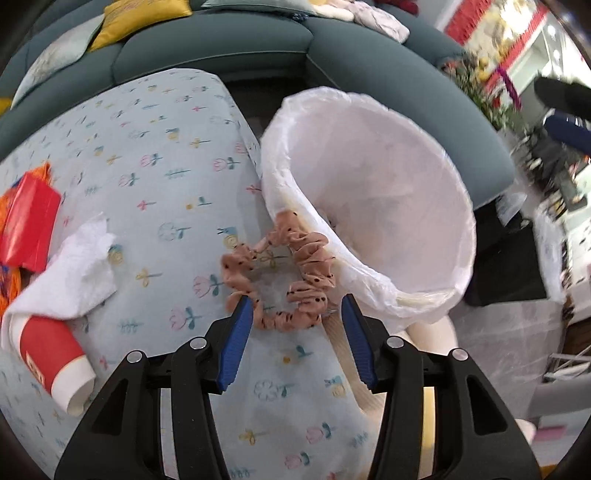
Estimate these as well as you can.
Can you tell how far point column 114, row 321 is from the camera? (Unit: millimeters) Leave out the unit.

121

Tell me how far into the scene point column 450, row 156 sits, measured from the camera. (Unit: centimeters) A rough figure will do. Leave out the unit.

40

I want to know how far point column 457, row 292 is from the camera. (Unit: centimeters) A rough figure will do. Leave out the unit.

16

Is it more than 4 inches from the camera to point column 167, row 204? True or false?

true

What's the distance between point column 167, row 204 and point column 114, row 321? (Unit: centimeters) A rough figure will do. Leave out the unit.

11

